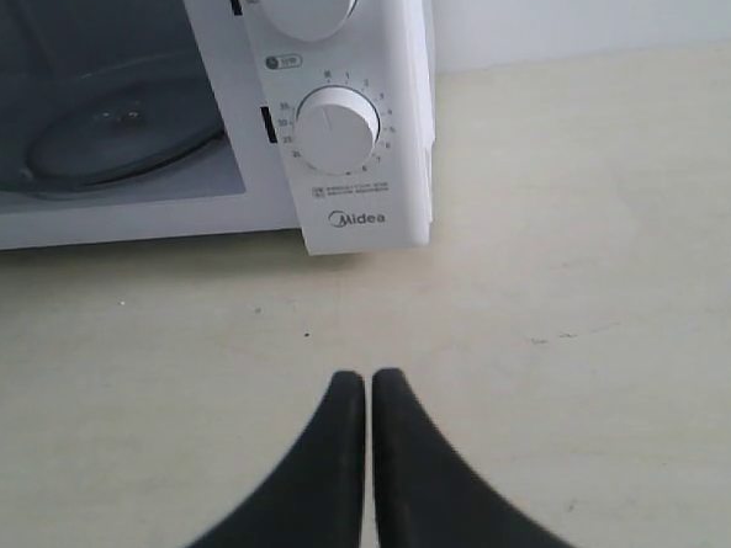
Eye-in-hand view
the surface at 314,405 depth (from camera) (m): 0.322
3D dist the surface at 650,516 to the surface at 294,436 (m): 0.163
the surface at 599,319 depth estimate (m): 0.341
depth of the surface at 329,346 (m): 0.354
